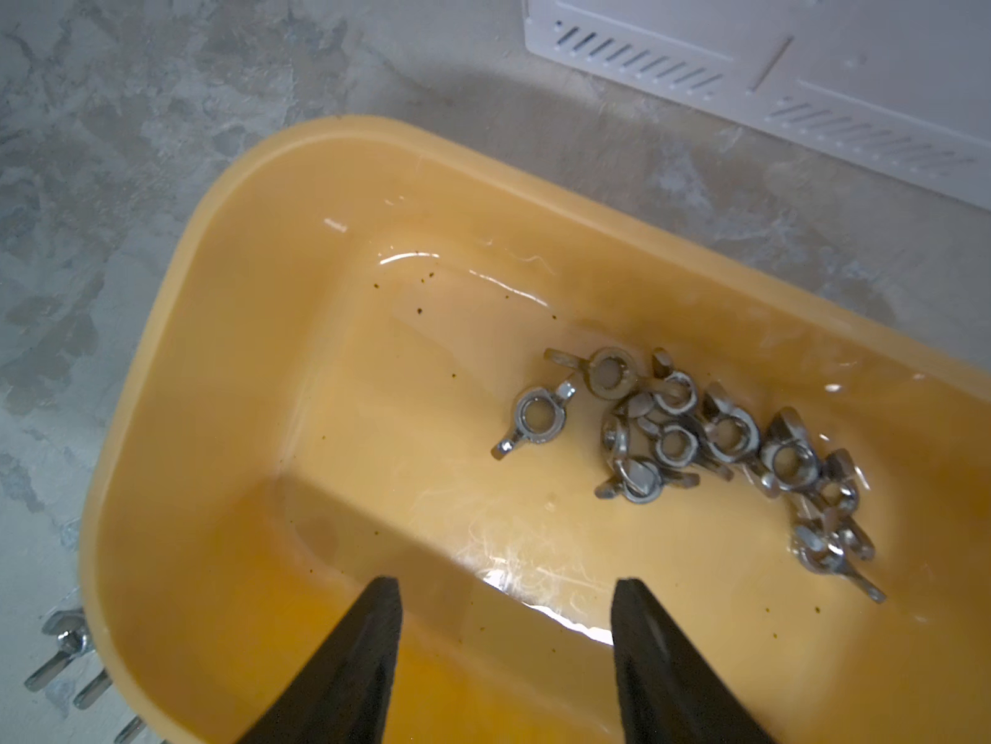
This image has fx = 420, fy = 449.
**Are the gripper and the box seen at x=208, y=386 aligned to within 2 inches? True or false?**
False

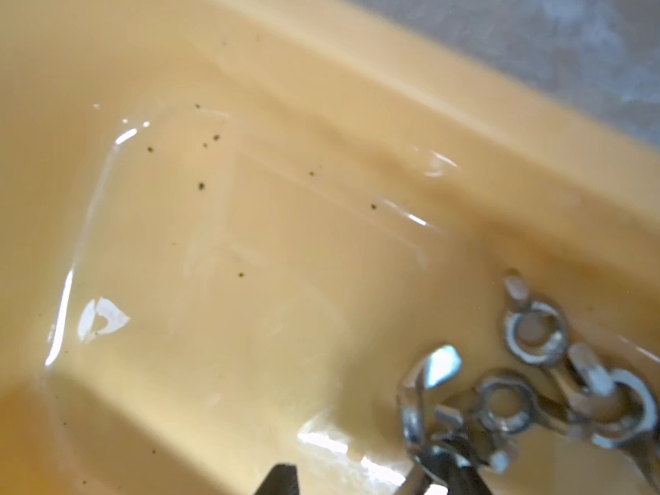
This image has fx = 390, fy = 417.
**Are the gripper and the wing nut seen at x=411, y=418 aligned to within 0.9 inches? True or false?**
True

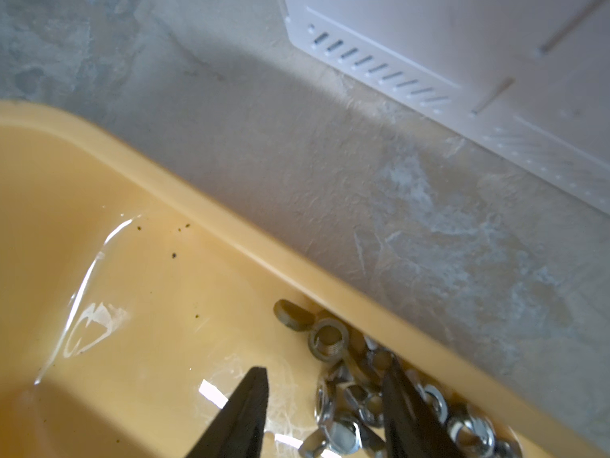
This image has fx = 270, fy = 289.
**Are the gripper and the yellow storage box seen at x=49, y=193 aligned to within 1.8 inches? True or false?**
False

